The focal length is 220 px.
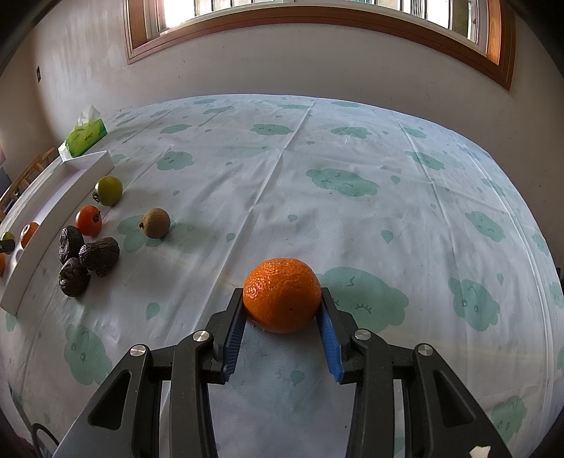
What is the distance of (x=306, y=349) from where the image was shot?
0.351 ft

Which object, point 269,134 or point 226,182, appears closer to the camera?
point 226,182

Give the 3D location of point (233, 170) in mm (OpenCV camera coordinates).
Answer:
(-50, -73, 217)

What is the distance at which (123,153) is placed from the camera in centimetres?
28.3

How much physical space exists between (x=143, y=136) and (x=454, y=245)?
19.81 inches

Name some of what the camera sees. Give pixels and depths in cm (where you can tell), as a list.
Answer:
- cloud-print tablecloth (353,183): 19.9 cm
- green tomato (109,190): 17.6 cm
- brown kiwi (156,223): 14.7 cm
- orange (282,294): 9.6 cm
- red tomato (89,220)

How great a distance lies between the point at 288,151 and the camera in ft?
0.786

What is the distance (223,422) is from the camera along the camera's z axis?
80 mm

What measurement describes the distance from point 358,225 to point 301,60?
638 millimetres

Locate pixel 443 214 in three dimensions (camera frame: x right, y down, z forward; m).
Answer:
(0.165, -0.025, 0.173)

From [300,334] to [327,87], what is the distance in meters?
0.693

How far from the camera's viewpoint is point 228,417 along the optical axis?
0.268ft

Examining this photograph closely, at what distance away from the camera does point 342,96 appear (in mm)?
548

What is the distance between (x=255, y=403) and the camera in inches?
3.46

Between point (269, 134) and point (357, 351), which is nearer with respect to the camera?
point (357, 351)

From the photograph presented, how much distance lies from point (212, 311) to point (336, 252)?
91 millimetres

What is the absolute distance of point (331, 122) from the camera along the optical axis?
0.309 metres

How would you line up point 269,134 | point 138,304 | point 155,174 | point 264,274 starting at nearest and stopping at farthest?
point 264,274, point 138,304, point 155,174, point 269,134
